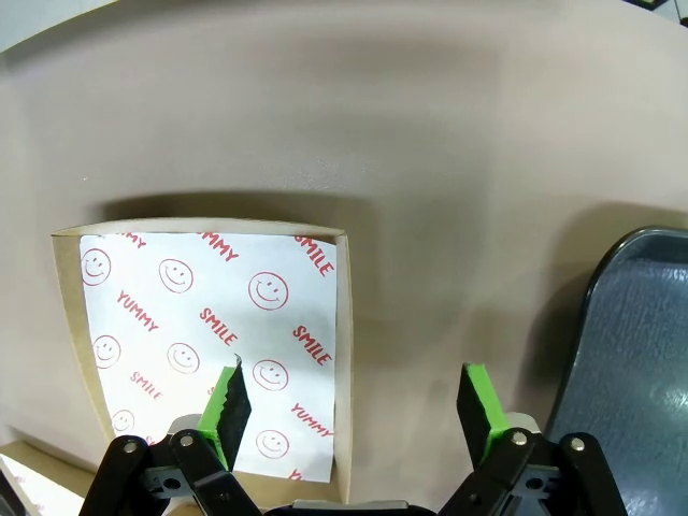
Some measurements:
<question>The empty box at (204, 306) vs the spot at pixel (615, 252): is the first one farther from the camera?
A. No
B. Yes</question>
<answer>B</answer>
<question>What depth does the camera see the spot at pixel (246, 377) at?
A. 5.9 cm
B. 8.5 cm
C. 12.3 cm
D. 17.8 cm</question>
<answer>D</answer>
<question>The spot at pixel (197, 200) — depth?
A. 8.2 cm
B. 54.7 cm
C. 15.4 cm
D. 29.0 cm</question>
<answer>C</answer>
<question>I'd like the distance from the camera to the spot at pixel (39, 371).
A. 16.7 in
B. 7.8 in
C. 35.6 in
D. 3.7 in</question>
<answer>B</answer>
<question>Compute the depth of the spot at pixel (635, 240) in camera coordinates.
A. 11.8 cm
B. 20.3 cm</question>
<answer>A</answer>
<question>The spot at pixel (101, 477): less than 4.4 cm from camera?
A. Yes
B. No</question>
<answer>B</answer>
